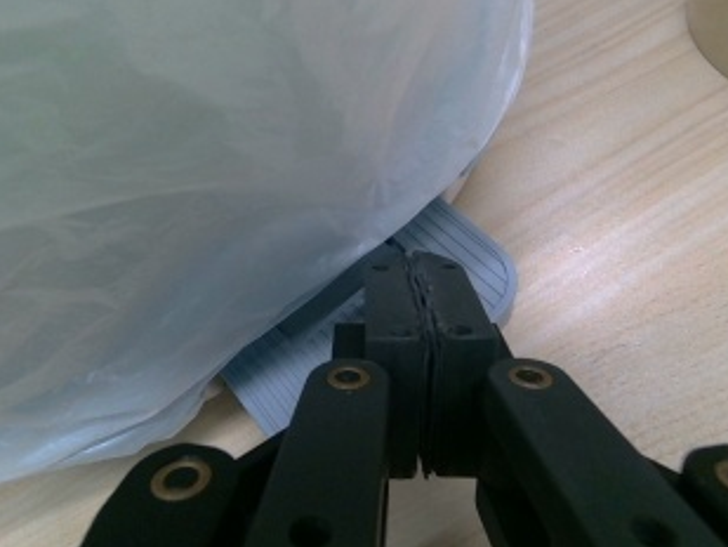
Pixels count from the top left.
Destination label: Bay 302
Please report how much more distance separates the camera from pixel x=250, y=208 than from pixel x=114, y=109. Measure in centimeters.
2.6 cm
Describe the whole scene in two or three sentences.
A black gripper reaches in from the bottom of the view, over a pale surface with a wood grain. A large, cloudy plastic bag fills the upper left, partly covering a flat grey-blue piece with ridges and rounded corners. Part of a beige object shows in the top right corner.
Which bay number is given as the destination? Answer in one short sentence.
The destination is bay 302.
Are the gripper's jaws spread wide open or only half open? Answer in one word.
Closed
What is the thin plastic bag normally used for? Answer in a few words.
Holding rubbish or carrying things
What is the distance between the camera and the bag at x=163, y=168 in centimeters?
5.4 cm
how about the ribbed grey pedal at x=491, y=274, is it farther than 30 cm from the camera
no
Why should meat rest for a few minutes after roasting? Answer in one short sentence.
Resting helps the meat keep more of its juices when it is cut.
